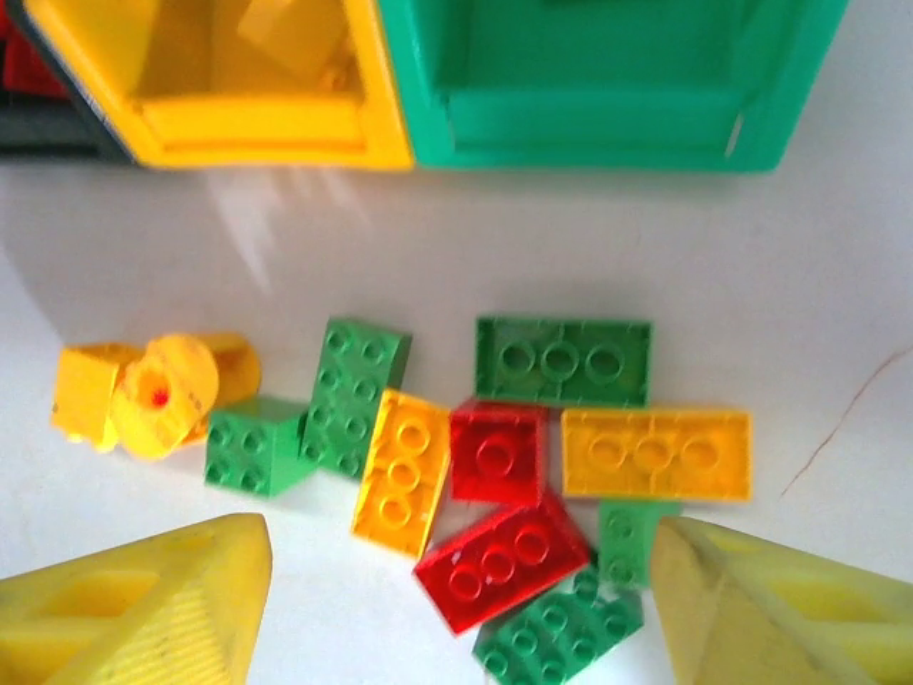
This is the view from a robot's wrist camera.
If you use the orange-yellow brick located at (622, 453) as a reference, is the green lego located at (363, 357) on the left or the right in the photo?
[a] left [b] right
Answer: a
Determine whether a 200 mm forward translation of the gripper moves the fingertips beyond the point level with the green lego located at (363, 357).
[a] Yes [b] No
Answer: a
